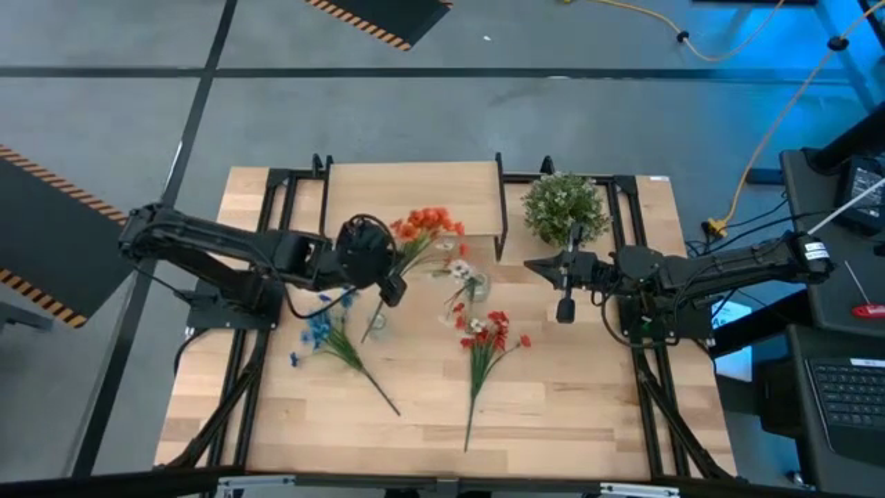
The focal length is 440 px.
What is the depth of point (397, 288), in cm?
74.2
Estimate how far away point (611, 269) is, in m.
0.80
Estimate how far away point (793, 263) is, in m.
0.73
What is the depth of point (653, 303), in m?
0.92
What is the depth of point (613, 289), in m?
0.80
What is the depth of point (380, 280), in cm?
77.3
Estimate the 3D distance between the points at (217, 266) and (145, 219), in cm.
16.9
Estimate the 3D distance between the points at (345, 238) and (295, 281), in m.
0.17
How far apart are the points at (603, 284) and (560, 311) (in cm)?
9.3
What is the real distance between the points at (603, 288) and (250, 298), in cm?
70.0
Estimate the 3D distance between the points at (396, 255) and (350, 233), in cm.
9.4
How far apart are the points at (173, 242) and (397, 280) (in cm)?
34.9
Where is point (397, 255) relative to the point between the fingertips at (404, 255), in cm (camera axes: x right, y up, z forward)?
-1.1, 0.0, -2.7
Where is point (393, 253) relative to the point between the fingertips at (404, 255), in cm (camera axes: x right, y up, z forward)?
-1.9, 0.3, -2.5
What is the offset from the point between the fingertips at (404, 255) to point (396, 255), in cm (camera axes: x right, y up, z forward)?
-1.3, 0.0, -3.1
